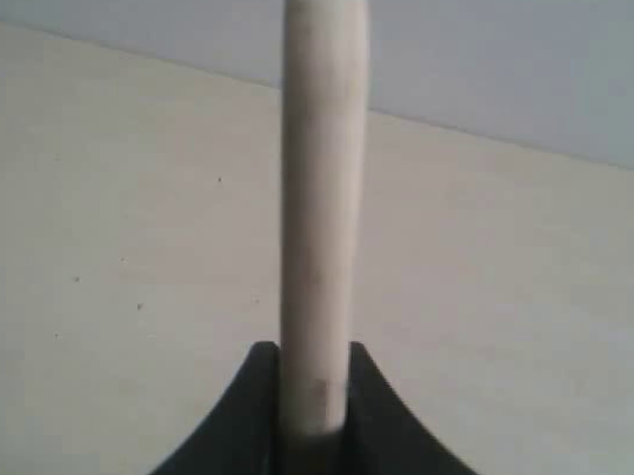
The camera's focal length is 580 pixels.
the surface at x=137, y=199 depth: 35.0cm
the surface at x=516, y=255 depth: 36.6cm
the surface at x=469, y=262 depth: 35.5cm
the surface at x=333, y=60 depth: 7.0cm
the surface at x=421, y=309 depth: 32.4cm
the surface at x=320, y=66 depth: 7.0cm
